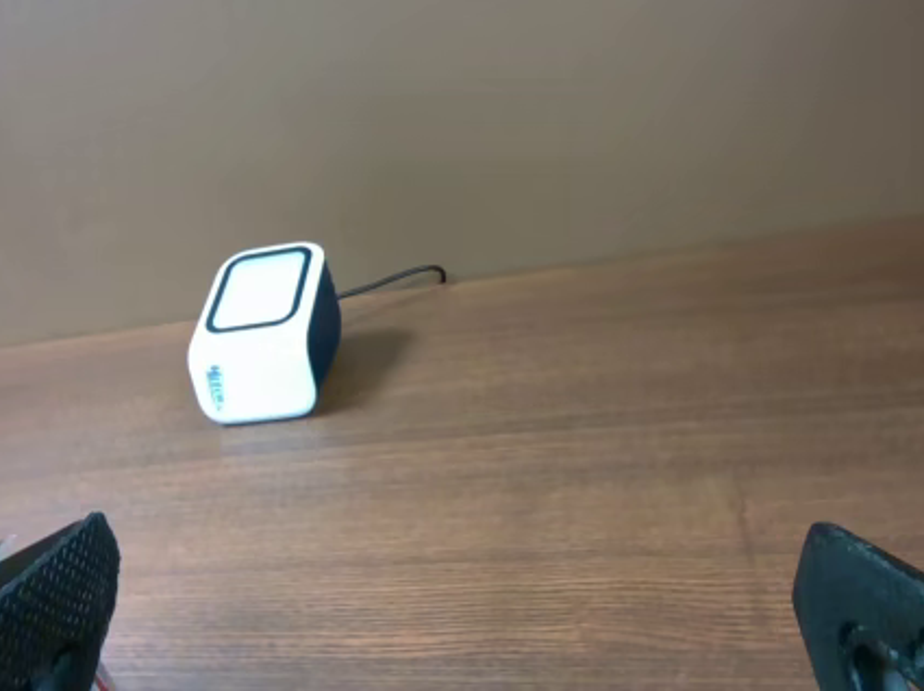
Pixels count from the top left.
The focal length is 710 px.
Ignoring left-right and up-down, how far ahead of the fingers along the gripper's axis is the scanner seen at x=261, y=335?
=> 35.7 cm
Where is the scanner seen at x=261, y=335 left-right relative to the gripper fingers, and how far?
=> left by 13.6 cm
